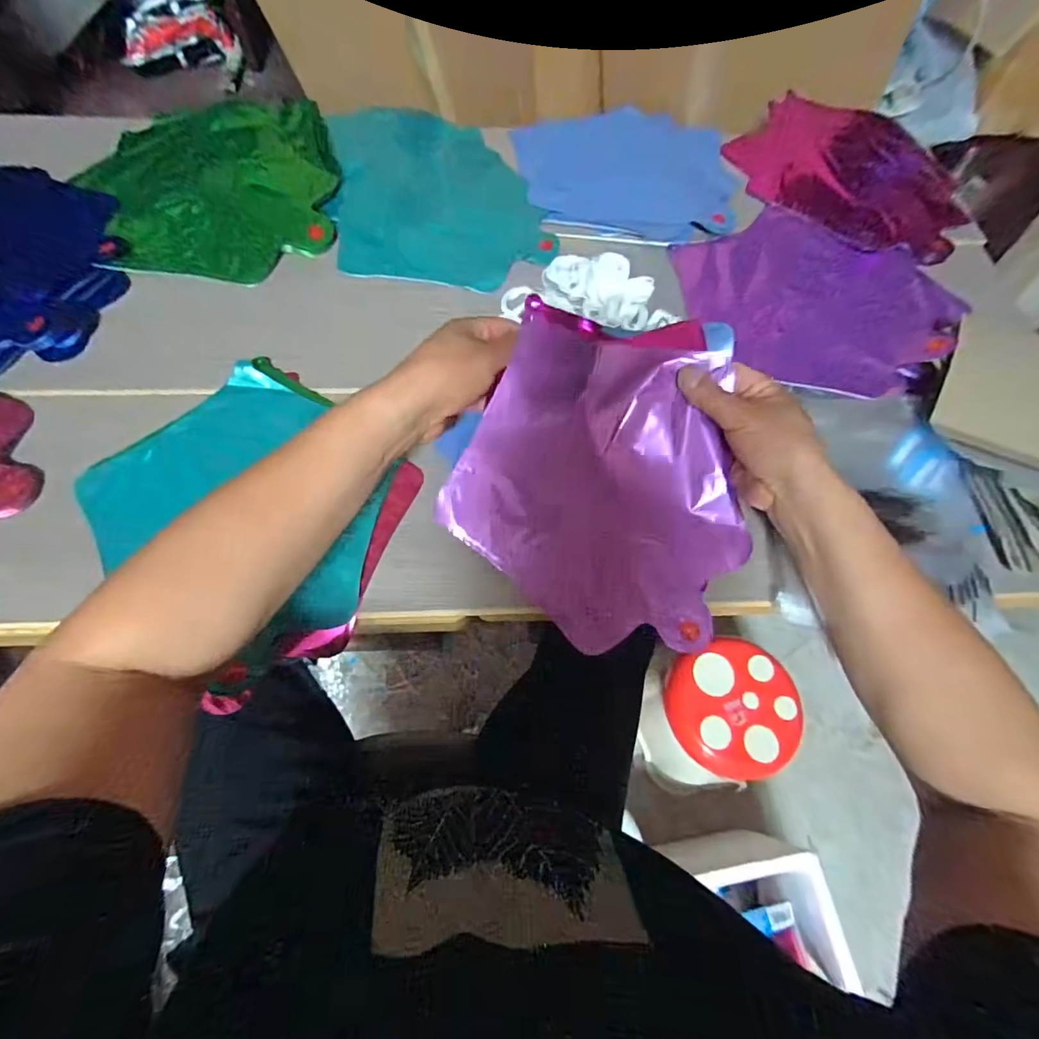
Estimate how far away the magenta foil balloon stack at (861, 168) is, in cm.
60.0
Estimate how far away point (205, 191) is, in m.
0.528
